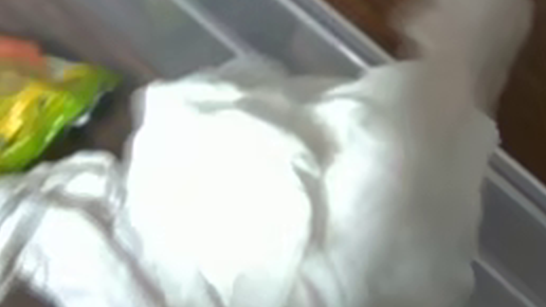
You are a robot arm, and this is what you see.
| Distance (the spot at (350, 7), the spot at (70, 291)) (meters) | 0.12 |
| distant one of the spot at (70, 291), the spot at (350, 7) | spot at (350, 7) |
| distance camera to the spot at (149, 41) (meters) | 0.21 |
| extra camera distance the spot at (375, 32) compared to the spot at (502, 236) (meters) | 0.10 |
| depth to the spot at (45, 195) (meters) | 0.17 |
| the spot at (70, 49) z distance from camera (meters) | 0.21 |
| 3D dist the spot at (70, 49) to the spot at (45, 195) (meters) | 0.06 |
